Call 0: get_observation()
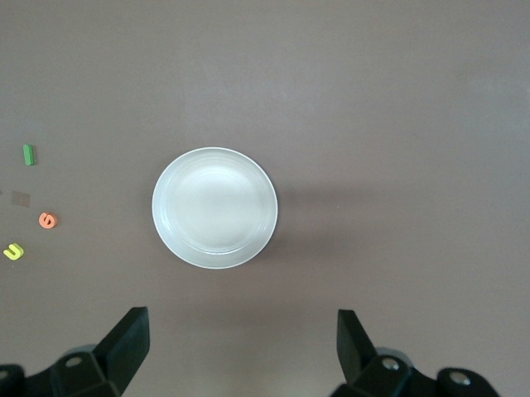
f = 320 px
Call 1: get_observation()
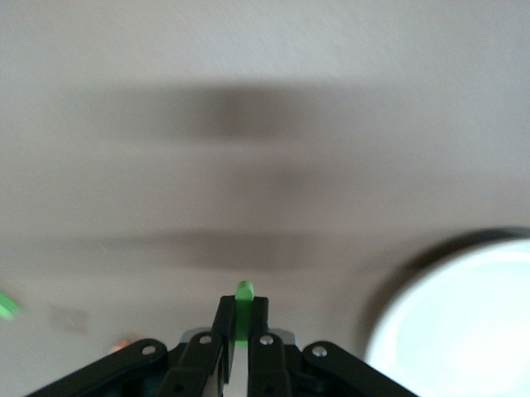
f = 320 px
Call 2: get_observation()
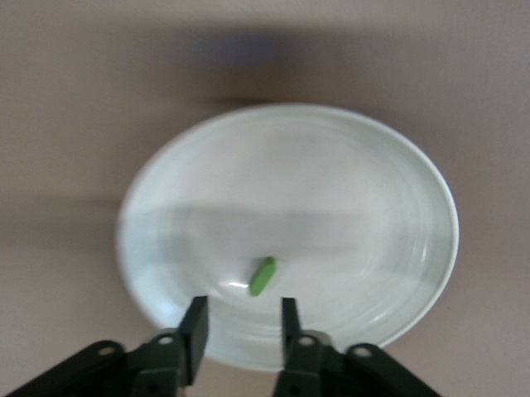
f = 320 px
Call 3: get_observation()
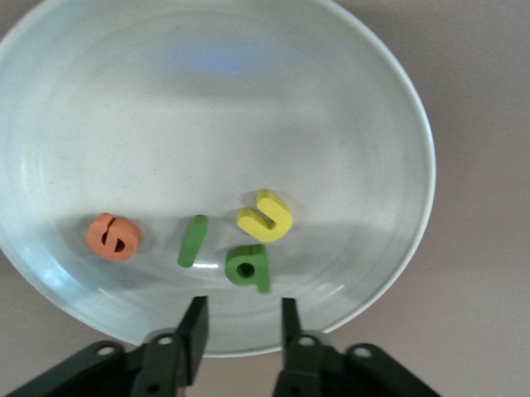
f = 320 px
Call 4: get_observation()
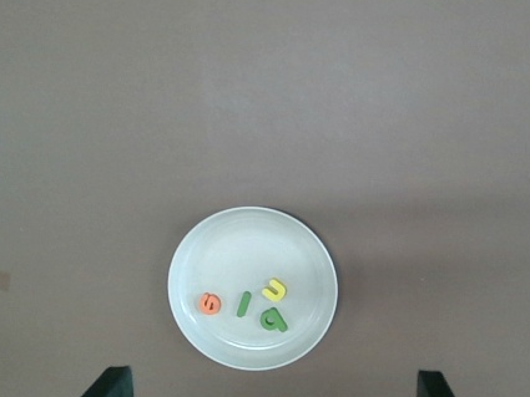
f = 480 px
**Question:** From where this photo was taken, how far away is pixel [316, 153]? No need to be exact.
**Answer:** approximately 56 centimeters

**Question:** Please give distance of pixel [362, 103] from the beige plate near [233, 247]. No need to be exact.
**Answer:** approximately 23 centimeters

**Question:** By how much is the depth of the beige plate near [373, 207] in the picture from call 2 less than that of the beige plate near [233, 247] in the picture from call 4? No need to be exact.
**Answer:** 39 centimeters

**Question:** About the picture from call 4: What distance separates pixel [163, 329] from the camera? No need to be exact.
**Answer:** approximately 61 centimeters

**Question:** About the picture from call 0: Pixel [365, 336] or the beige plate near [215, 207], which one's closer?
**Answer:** pixel [365, 336]

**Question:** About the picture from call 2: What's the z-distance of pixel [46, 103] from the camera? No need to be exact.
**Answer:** approximately 17 centimeters

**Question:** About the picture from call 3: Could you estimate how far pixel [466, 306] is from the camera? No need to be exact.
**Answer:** approximately 22 centimeters

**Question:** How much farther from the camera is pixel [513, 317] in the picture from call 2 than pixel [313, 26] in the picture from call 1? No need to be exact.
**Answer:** 6 centimeters

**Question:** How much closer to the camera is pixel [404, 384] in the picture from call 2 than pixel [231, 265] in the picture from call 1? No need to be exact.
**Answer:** 14 centimeters

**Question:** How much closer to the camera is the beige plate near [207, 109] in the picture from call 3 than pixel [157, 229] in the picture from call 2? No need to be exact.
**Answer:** 5 centimeters

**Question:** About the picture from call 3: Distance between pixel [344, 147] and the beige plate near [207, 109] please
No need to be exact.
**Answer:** approximately 7 centimeters

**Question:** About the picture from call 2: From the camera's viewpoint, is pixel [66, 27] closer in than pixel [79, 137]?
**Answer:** yes

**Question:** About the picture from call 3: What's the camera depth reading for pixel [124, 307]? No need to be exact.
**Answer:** approximately 19 centimeters

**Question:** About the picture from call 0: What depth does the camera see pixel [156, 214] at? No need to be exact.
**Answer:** approximately 51 centimeters

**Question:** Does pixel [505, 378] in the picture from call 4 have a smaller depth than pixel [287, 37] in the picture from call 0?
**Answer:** no

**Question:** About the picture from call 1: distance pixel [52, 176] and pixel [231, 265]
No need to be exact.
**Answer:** approximately 13 centimeters

